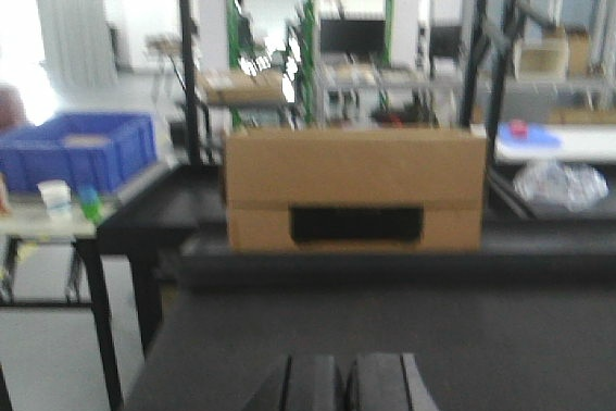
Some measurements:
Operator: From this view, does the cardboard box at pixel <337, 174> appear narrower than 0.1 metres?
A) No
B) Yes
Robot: A
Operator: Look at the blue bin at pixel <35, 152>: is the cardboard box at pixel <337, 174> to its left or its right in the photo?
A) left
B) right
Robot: B
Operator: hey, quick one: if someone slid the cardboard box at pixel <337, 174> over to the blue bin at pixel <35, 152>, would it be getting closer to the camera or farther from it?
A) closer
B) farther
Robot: B
